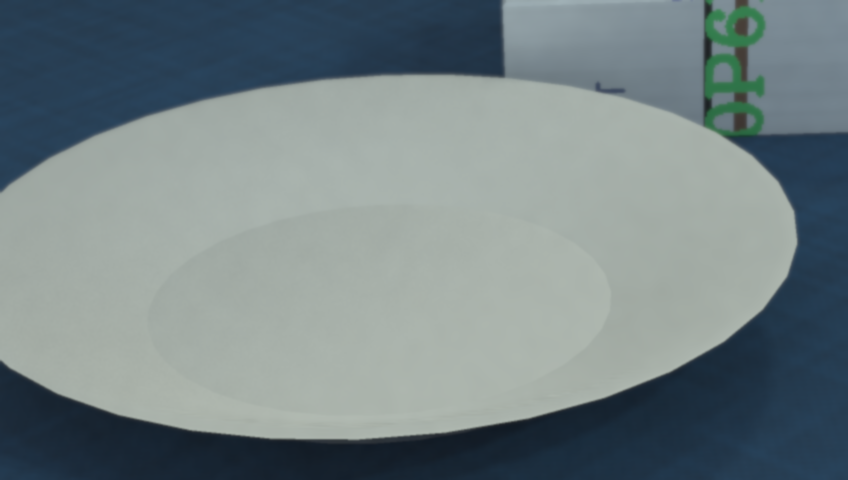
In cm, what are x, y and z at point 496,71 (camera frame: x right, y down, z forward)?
(1.8, -4.2, 57.1)

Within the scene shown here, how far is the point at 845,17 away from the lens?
512mm

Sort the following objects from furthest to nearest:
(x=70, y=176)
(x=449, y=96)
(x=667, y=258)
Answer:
(x=449, y=96)
(x=70, y=176)
(x=667, y=258)

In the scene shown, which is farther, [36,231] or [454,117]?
[454,117]

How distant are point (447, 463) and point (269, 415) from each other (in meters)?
0.032

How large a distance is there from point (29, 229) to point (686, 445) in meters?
0.143

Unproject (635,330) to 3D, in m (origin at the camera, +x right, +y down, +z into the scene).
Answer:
(0.039, 0.017, 0.425)

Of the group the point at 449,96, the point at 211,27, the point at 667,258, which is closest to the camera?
the point at 667,258

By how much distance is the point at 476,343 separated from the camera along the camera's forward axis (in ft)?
1.420

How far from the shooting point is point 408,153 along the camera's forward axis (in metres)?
0.501

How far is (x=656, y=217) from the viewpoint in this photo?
18.26 inches

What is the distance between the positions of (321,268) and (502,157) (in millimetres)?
54

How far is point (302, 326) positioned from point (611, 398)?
0.063 meters

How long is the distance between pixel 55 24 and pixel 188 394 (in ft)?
0.760

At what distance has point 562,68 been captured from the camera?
0.520 metres

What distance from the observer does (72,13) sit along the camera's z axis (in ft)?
2.054

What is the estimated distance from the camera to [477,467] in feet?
1.312

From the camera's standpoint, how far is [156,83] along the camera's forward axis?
575 millimetres

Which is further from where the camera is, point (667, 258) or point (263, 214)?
point (263, 214)

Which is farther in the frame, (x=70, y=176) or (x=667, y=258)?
(x=70, y=176)

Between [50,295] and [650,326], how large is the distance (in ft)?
0.378

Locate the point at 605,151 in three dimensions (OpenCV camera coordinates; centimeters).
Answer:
(3.9, -1.9, 48.7)

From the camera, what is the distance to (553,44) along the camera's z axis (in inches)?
20.37
